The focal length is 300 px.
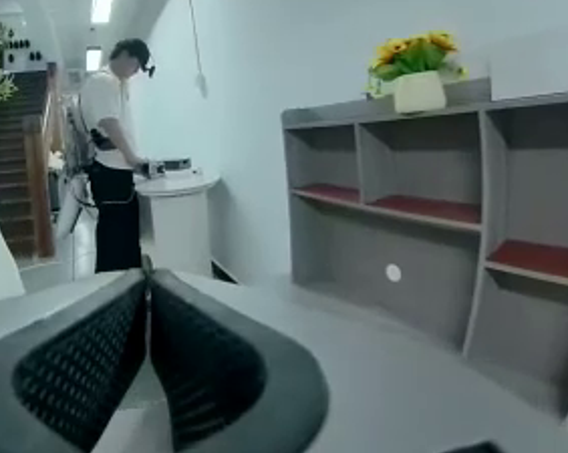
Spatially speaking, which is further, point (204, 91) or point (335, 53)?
point (204, 91)

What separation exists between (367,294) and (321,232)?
25.5cm

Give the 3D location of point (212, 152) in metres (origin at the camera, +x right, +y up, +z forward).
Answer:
(-0.421, 0.447, 1.820)

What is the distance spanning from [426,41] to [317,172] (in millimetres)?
571

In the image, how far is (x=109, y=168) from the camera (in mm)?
1378

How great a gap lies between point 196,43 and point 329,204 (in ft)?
4.47

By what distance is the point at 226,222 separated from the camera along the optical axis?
187.9cm

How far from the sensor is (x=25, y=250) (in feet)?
6.91

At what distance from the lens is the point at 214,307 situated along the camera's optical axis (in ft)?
0.31

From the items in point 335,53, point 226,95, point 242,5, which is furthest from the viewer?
point 226,95

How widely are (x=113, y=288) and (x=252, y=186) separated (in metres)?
1.45

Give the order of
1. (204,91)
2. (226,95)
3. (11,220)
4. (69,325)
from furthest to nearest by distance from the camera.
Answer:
(11,220)
(204,91)
(226,95)
(69,325)

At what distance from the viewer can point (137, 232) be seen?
5.218ft

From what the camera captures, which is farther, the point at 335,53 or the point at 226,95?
the point at 226,95

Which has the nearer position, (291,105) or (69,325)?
(69,325)

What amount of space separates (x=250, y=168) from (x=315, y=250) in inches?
22.42

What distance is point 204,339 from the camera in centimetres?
9.1

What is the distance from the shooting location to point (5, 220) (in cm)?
199.8

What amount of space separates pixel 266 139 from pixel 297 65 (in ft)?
1.25

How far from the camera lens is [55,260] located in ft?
7.05

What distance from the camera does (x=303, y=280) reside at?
1159 millimetres

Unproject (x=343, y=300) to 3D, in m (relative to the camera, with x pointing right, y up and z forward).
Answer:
(0.186, -0.230, 1.035)

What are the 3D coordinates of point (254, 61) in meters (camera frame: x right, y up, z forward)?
(-0.088, 0.714, 1.235)
